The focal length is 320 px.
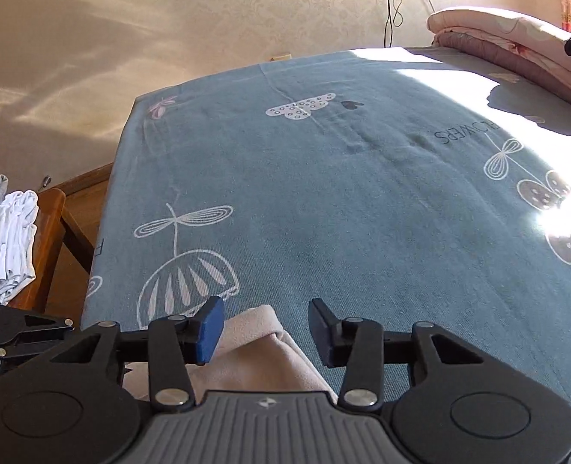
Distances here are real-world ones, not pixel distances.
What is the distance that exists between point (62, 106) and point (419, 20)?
173.7 cm

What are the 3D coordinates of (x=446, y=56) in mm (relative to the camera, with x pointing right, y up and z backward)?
(469, 499, -733)

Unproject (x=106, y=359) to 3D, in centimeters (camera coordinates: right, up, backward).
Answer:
(-4.4, -3.2, -6.6)

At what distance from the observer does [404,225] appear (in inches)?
11.85

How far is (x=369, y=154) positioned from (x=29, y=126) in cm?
145.0

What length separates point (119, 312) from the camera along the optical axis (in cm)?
26.9

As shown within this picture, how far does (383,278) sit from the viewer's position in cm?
26.2

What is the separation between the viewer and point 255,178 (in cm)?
38.6

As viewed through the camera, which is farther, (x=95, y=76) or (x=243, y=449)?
(x=95, y=76)

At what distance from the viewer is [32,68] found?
883 millimetres

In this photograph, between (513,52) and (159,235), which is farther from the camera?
(513,52)

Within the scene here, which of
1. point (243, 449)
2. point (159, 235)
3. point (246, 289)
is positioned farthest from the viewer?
point (159, 235)

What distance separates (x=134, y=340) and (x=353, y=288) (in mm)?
203

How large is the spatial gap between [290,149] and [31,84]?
4.246 feet

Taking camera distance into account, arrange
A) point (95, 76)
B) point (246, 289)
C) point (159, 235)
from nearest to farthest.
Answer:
point (246, 289), point (159, 235), point (95, 76)

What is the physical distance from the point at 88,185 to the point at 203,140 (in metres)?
1.179

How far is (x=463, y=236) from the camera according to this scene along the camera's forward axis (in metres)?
0.279

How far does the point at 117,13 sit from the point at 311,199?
1.208 metres

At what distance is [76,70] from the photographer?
0.986m

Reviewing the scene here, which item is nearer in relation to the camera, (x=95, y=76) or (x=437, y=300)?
(x=437, y=300)

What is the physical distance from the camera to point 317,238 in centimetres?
30.3

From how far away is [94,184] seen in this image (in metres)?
1.329

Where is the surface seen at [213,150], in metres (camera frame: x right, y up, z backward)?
(-0.106, 0.121, -0.454)
